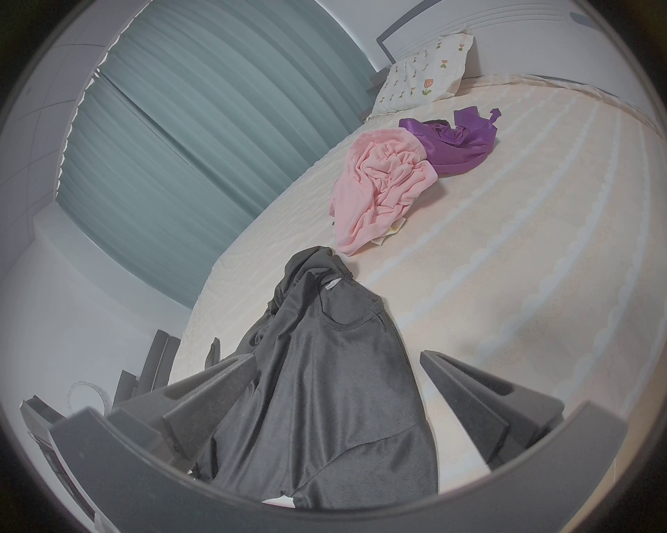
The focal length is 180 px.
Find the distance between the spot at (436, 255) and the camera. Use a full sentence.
Seen from the camera, the spot at (436, 255) lies at a depth of 208 mm.
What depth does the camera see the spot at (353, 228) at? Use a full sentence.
The camera sees the spot at (353, 228) at a depth of 278 mm.
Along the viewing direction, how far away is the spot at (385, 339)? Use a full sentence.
The estimated depth of the spot at (385, 339) from the camera is 185 mm.
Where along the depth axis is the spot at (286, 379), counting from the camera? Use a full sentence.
The camera is separated from the spot at (286, 379) by 232 mm.
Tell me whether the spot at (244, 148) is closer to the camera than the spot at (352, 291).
No
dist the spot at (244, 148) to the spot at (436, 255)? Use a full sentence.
A straight line from the spot at (244, 148) to the spot at (436, 255) would be 1582 mm long.
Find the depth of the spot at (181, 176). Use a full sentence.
The spot at (181, 176) is at a depth of 1156 mm.
